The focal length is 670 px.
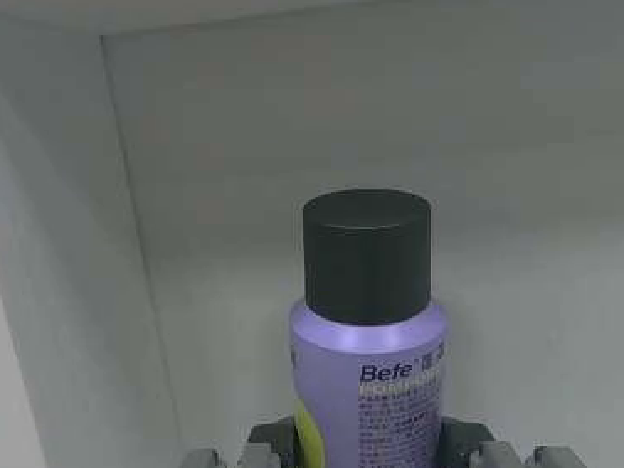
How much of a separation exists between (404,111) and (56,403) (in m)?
0.144

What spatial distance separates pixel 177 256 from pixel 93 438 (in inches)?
3.14

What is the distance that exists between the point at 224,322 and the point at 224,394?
30mm

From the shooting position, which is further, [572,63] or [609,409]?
[609,409]

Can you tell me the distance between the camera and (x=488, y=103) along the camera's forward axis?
0.749 feet

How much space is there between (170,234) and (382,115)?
0.088m

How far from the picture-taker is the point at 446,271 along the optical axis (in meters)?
0.242

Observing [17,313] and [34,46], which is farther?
[34,46]

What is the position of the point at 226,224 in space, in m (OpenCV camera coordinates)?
(-0.031, -0.003, 0.246)

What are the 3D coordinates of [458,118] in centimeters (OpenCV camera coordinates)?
(5.0, -3.9, 23.0)

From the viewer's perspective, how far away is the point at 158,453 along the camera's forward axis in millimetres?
236

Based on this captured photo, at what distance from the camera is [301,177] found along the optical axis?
240mm

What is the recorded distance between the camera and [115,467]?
0.199 m

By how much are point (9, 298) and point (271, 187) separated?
10.5 centimetres

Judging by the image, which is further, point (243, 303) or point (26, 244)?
point (243, 303)

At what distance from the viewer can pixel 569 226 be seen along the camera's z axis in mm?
234

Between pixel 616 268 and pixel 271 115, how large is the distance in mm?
135

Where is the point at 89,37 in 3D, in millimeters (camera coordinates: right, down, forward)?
(-74, -65, 230)

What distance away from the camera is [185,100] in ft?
0.782

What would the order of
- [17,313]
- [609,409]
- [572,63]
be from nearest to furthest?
[17,313], [572,63], [609,409]

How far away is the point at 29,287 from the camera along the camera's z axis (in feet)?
0.558

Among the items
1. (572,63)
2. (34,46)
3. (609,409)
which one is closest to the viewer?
(34,46)

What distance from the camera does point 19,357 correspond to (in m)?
0.161
